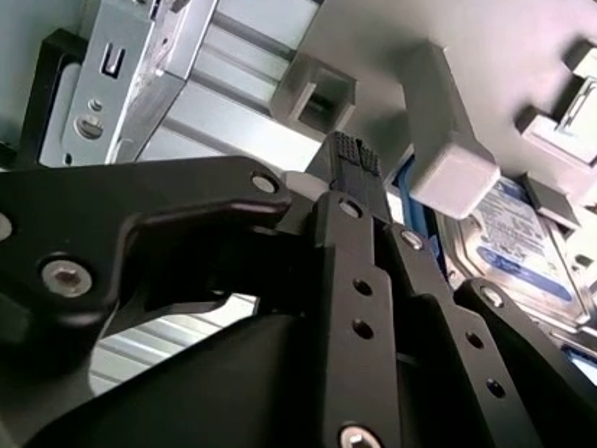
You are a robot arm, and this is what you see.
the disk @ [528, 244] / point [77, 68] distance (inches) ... 9.5
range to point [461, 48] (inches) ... 13.1
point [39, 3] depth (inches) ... 7.3
